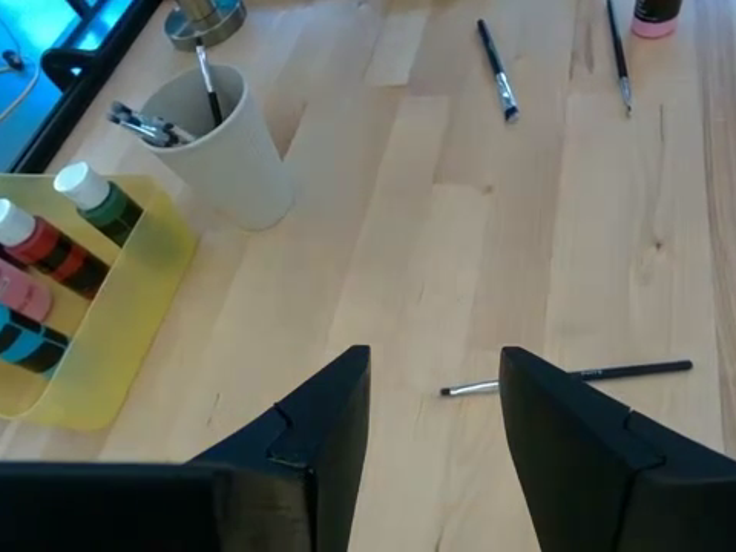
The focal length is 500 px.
<question>Could you check if the point at x=463, y=132 is closer to the camera than 0.3 m?</question>
<answer>no</answer>
<question>Can you tell how far the cup @ x=243, y=166 is from the camera in metres? Tell me briefly.</question>
<answer>Approximately 0.348 m.</answer>
<question>What's the additional depth of the point at x=187, y=292 compared with the point at x=719, y=190 in metres? Tell me briefly.</question>
<answer>The point at x=187, y=292 sits 0.084 m further back.</answer>
<question>what is distance between the point at x=695, y=402 and the cup @ x=243, y=166
I need it in metres. Tell me briefly.</question>
<answer>It comes to 0.314 m.</answer>
<question>So how far away from us is the point at x=37, y=364 in this picture in metres? Tell me briefly.</question>
<answer>Roughly 0.366 m from the viewpoint.</answer>
<question>Compare the depth of the point at x=695, y=402 and the point at x=607, y=308; which is closer to the camera? Tell me briefly.</question>
<answer>the point at x=695, y=402</answer>
